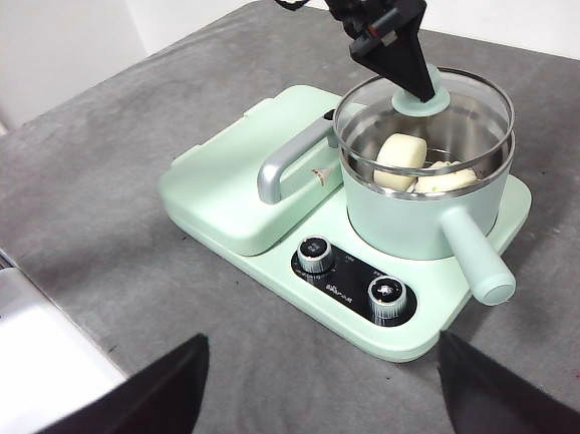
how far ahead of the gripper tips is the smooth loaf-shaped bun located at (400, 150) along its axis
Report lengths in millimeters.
around 324 mm

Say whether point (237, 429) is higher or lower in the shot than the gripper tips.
lower

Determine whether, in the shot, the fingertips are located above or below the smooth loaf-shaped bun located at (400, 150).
below

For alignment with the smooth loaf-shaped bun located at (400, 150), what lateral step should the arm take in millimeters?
75 mm to the right

